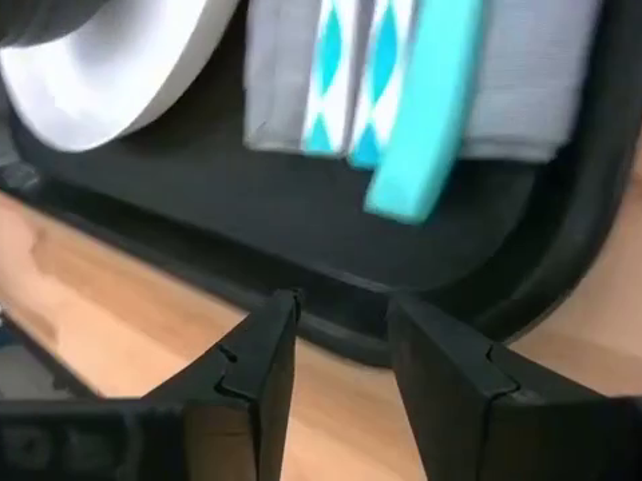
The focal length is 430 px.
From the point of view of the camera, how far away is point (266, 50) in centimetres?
15.6

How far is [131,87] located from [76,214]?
8.5cm

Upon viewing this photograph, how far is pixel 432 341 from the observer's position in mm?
79

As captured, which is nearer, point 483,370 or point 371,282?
point 483,370

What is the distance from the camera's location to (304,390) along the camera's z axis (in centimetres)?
18.3

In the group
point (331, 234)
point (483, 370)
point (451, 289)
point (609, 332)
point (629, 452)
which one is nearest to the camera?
point (629, 452)

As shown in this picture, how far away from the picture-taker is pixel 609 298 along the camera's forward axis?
0.381 ft

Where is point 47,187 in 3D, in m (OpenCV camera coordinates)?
(-0.191, -0.037, 0.297)

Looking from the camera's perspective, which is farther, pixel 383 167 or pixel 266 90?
pixel 266 90

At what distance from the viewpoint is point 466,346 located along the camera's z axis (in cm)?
7.6

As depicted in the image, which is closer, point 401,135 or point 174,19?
point 401,135

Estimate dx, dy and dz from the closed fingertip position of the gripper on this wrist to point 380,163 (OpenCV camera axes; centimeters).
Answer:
(0.9, -4.0, 1.5)

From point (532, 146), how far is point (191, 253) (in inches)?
5.91

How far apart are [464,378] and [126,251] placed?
202 mm

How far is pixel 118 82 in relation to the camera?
0.242 m

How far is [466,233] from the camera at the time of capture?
134 millimetres

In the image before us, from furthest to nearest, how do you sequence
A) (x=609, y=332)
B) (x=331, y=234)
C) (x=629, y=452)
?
(x=331, y=234), (x=609, y=332), (x=629, y=452)

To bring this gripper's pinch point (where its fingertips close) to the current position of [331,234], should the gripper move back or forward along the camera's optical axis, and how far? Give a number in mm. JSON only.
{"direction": "forward", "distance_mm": 56}

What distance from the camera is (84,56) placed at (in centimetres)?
26.1

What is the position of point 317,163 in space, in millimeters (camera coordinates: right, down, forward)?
(-1, -29, 167)

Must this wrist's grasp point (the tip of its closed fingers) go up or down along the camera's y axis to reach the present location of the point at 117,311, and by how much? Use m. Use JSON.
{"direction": "down", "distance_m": 0.028}

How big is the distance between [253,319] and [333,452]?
0.117 metres

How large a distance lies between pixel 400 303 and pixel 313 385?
96 mm

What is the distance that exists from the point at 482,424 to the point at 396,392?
0.318 ft

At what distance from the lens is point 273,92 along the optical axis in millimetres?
156

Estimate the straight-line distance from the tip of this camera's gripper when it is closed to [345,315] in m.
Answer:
0.043

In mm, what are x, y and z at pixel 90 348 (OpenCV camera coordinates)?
(-163, 76, 302)
